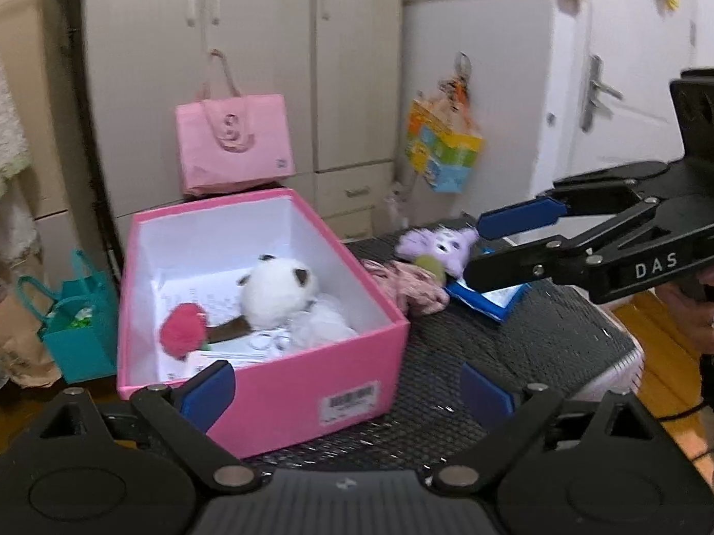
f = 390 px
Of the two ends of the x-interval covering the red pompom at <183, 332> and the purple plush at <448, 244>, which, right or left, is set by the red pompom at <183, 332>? left
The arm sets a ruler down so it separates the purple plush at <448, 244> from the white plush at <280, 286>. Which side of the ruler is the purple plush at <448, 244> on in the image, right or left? right
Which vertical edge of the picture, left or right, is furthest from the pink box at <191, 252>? right
